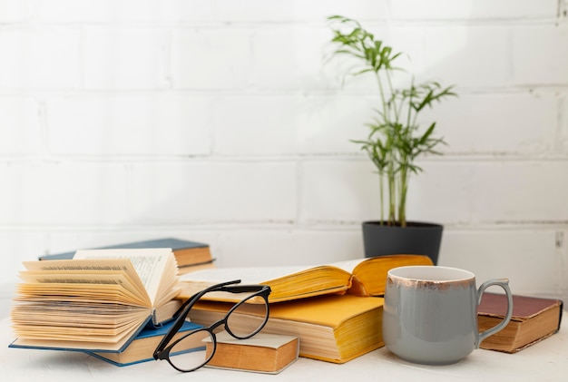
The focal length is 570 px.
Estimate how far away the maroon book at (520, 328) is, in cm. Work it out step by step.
Edge pixels: (477, 322), (561, 322)
Physical span ~ 11.8 cm
Span in pixels = 561 - 477 = 84 px
Distance from the camera = focal length * physical span / span in pixels = 570 * 11.8 / 84 = 80.1 cm
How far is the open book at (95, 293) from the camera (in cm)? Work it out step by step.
Edge pixels: (11, 308), (178, 305)
Physical span ~ 21.0 cm
Span in pixels = sqrt((178 - 11)**2 + (308 - 305)**2) = 167 px
Distance from the camera = focal length * physical span / span in pixels = 570 * 21.0 / 167 = 71.7 cm
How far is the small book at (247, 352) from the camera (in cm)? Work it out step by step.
Edge pixels: (216, 349), (298, 356)
Physical span ~ 10.3 cm
Span in pixels = sqrt((298 - 216)**2 + (356 - 349)**2) = 82 px
Distance from the camera = focal length * physical span / span in pixels = 570 * 10.3 / 82 = 71.6 cm
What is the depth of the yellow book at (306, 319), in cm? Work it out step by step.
Edge pixels: (190, 319), (382, 319)
Physical span ~ 25.7 cm
Span in pixels = 382 - 190 = 192 px
Distance from the camera = focal length * physical span / span in pixels = 570 * 25.7 / 192 = 76.3 cm
